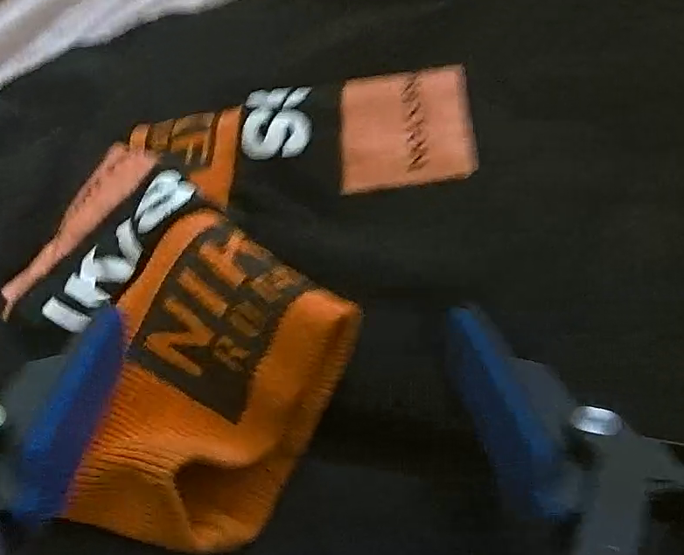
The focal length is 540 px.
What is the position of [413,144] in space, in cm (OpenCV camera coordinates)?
(2.3, -4.1, 16.3)

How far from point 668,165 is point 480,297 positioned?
0.069 metres

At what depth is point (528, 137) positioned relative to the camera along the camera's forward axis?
0.152 meters

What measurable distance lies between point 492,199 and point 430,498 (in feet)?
0.269

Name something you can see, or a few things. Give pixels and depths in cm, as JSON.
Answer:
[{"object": "orange cuff", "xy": [232, 388], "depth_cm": 11.9}, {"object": "black sweater", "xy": [643, 213], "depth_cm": 13.0}]

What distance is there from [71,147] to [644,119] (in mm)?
217

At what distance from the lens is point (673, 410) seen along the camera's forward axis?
9.9 centimetres

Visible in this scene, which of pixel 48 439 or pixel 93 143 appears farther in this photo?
pixel 93 143

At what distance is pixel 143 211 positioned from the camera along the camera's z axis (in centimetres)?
13.8

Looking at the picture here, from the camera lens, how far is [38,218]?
183mm

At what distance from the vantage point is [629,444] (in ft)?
0.238

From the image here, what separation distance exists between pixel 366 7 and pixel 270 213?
10.2 cm

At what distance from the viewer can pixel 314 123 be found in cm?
17.4

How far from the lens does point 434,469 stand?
11.5 centimetres

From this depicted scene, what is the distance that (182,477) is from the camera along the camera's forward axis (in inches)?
4.55

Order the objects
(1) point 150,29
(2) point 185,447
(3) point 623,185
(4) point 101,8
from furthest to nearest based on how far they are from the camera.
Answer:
(4) point 101,8
(1) point 150,29
(3) point 623,185
(2) point 185,447

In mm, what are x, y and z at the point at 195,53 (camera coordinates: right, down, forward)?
(-64, -97, 214)

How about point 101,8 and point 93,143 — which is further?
point 101,8
